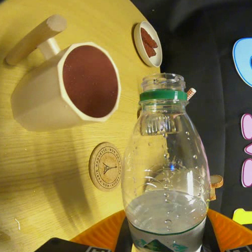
distance from camera to the uncapped bottle at pixel (165, 175)? Roughly is fine. Write numbers in words.

nine centimetres

distance from camera to the spot at pixel (100, 33)? Roughly is fine. Write numbers in words.

thirty-two centimetres

distance from camera to the spot at pixel (158, 108)? Roughly is fine. Write numbers in words.

ten centimetres

distance from camera to the spot at pixel (241, 245)? Roughly is fine. Write numbers in words.

five centimetres

distance from camera to the spot at pixel (104, 251)? Roughly is fine. Write numbers in words.

six centimetres

